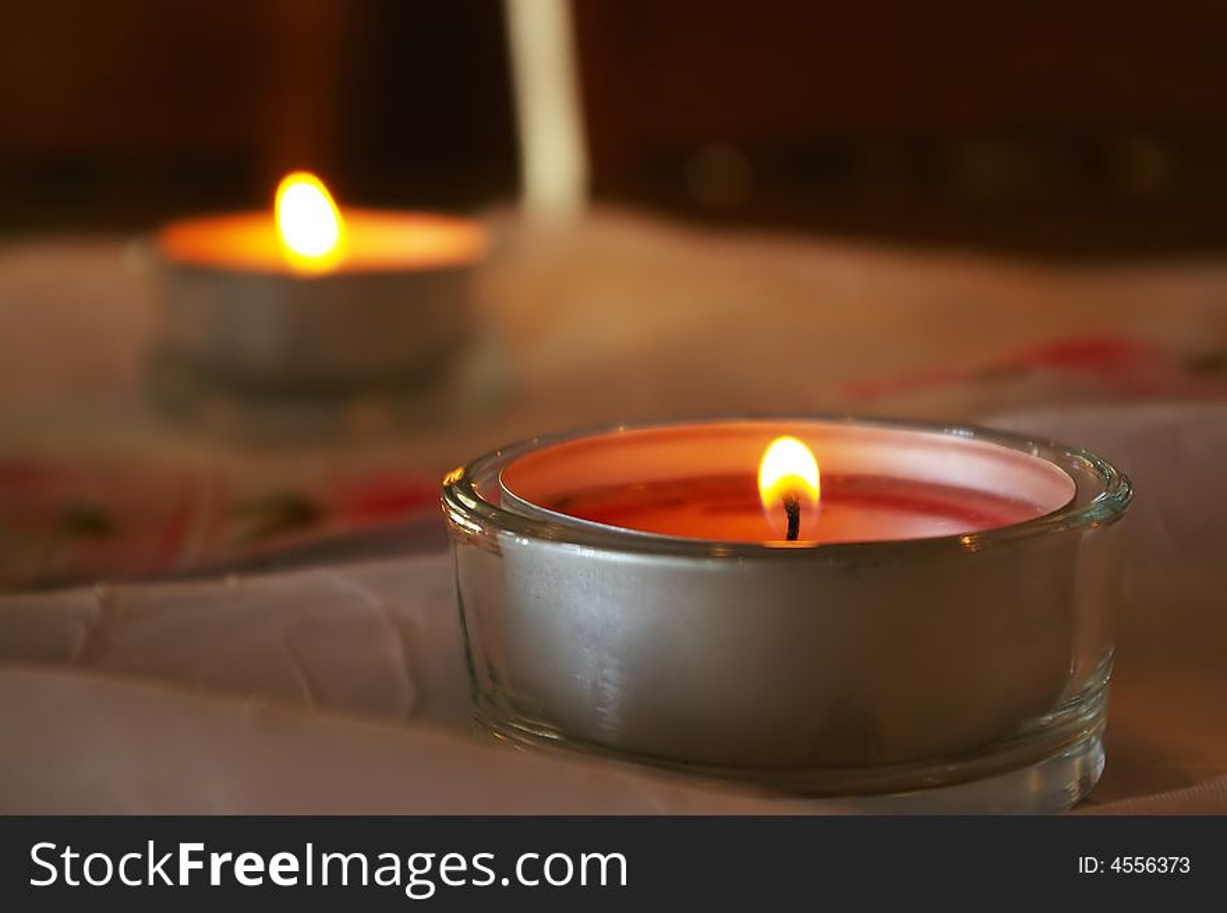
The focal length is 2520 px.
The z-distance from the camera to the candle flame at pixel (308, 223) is 32.6 centimetres.
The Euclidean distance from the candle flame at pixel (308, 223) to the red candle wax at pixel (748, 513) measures 17.1 centimetres.
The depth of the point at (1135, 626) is 17.1 centimetres.
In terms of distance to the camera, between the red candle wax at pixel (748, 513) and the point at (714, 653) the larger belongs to the red candle wax at pixel (748, 513).
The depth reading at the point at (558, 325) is 35.0 centimetres.
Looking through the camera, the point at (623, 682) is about 14.1 centimetres away.
